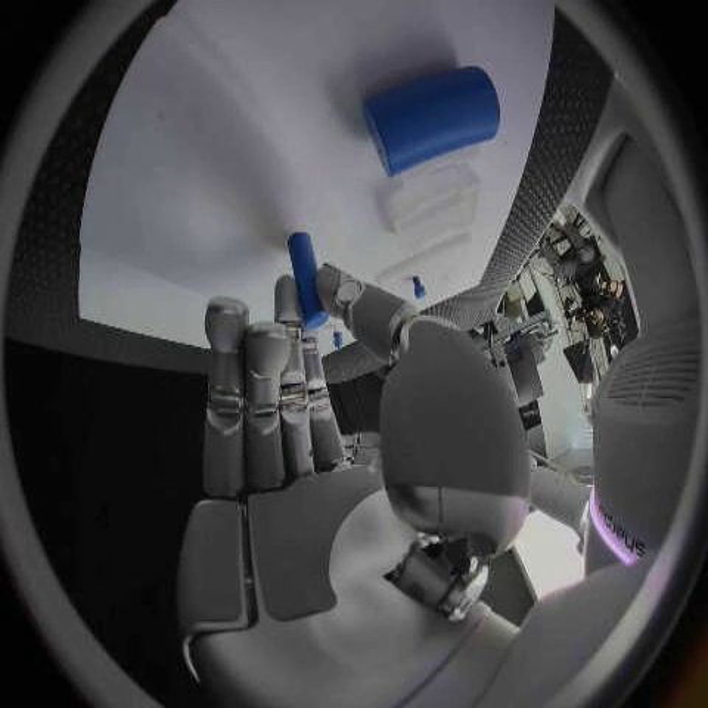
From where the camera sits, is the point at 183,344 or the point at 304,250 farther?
the point at 183,344

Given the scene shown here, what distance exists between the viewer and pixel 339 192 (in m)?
0.111

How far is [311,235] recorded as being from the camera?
0.136 metres

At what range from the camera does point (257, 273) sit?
14.9 centimetres

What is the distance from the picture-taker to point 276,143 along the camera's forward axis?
74 mm

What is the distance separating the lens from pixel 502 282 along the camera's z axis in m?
0.334

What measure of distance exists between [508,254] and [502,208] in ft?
0.435

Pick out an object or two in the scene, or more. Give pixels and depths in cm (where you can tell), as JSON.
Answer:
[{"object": "board", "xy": [223, 133]}, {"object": "thick blue cylinder", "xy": [431, 120]}, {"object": "small blue peg", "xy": [306, 279], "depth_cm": 11.1}]

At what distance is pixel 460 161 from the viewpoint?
9.9cm

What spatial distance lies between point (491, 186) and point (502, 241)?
0.118m

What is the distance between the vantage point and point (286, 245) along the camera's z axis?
0.136 meters

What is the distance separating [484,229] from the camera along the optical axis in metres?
0.170

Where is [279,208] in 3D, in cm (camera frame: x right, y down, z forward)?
(-4.4, -7.3, 10.7)

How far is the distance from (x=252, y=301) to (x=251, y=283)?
0.024 m

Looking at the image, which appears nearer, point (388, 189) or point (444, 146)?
point (444, 146)

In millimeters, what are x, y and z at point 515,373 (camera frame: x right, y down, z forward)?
(1124, 115, 1052)

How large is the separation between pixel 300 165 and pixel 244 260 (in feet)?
0.240

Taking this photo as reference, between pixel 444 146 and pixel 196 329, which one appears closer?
pixel 444 146
